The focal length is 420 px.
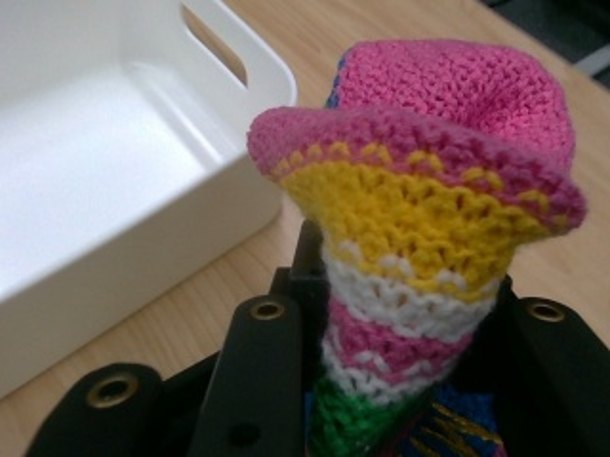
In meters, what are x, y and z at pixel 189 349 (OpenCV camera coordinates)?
(-0.061, 0.065, 0.228)

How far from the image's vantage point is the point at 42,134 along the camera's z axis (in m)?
0.294

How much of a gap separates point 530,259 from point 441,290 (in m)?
0.240

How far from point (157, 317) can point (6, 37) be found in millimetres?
199

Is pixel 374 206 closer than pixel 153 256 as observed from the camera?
Yes

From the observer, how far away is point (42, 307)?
0.172m

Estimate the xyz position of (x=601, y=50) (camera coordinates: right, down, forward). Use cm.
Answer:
(108.3, -65.3, 141.5)

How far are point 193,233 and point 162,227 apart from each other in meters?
0.024

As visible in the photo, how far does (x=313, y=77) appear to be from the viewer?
13.49 inches

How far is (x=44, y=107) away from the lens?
304 millimetres

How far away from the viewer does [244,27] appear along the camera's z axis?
0.215 metres

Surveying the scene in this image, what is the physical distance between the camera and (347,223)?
0.204 ft

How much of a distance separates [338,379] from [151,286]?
0.173 m

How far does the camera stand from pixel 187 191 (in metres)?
0.174

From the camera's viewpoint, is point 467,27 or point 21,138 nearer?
point 21,138

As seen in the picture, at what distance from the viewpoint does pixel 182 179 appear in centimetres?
28.1

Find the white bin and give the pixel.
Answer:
[265, 80]
